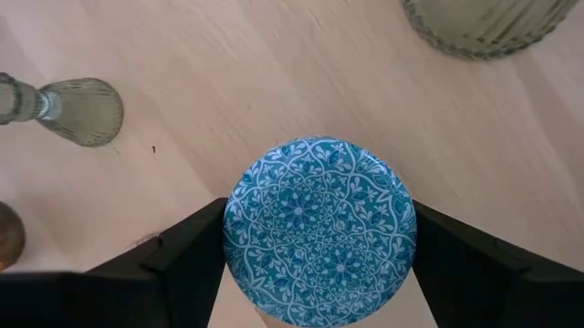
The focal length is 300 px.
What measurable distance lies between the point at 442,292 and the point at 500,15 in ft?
0.30

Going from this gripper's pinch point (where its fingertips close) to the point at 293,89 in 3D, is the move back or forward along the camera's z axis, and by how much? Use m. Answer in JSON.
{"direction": "forward", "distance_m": 0.020}

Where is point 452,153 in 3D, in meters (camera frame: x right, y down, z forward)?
(0.068, -0.004, 0.124)

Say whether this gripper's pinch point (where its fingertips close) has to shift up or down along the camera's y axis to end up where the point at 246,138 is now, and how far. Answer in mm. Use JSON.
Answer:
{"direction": "up", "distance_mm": 29}

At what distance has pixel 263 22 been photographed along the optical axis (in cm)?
12.9

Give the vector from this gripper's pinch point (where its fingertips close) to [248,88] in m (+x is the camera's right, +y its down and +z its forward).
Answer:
(-0.029, -0.051, 0.022)

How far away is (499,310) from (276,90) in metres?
0.11

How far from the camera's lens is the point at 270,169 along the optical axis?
0.09 meters

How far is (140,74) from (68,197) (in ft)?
0.49

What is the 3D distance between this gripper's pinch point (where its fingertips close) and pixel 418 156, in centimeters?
5.1

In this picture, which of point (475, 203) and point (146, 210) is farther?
point (146, 210)

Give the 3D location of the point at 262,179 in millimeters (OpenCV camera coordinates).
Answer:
(-8, 5, 88)

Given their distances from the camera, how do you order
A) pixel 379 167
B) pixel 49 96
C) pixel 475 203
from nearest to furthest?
pixel 379 167, pixel 475 203, pixel 49 96

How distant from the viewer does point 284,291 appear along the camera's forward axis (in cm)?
9.0

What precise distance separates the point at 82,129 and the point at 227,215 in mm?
258

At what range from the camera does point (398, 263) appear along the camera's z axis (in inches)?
3.45

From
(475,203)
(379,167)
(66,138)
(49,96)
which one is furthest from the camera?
(66,138)

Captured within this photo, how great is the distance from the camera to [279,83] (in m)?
0.13

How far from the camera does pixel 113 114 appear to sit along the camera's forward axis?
285 millimetres

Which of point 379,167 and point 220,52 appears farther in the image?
point 220,52

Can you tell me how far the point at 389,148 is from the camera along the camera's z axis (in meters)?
0.13

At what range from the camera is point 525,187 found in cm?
12.1

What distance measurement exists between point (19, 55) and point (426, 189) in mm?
397

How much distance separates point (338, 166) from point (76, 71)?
325 mm

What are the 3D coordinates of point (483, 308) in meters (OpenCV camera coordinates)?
(0.043, 0.033, 0.066)

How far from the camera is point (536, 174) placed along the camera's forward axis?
0.395 ft

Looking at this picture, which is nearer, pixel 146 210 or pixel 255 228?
pixel 255 228
